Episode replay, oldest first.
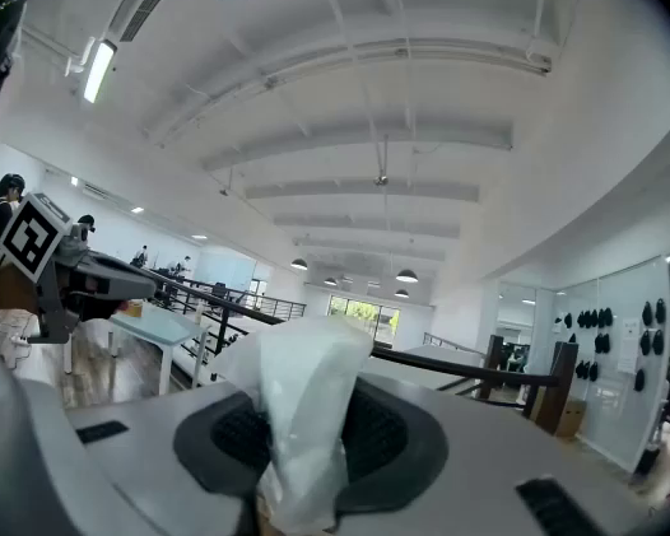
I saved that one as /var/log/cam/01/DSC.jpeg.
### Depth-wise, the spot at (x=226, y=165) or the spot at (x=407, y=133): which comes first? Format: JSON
{"value": "spot at (x=407, y=133)"}

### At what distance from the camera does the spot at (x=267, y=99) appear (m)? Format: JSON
{"value_m": 1.98}

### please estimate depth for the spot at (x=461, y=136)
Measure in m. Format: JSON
{"value_m": 1.93}

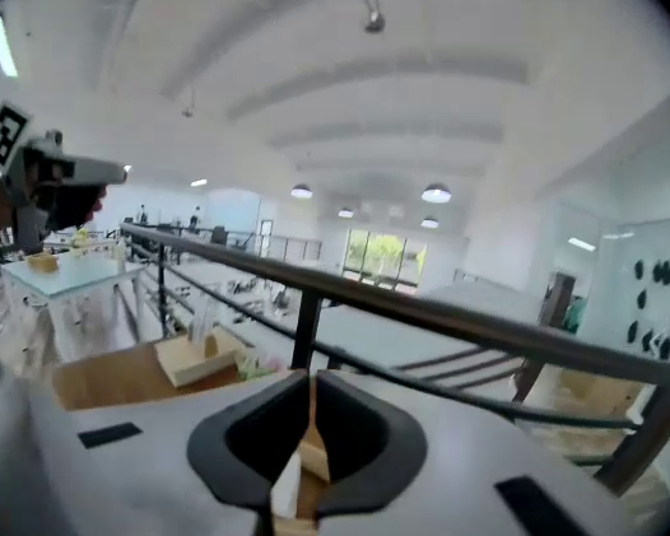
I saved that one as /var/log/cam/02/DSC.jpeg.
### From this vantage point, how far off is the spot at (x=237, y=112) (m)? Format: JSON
{"value_m": 3.14}

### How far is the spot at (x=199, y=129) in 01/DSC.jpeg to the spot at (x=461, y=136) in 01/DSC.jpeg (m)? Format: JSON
{"value_m": 4.02}

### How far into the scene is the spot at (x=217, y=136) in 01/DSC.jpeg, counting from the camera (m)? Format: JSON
{"value_m": 2.65}

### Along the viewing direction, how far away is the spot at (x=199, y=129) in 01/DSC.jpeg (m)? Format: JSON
{"value_m": 2.41}

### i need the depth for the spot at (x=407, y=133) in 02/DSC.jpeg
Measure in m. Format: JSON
{"value_m": 3.43}

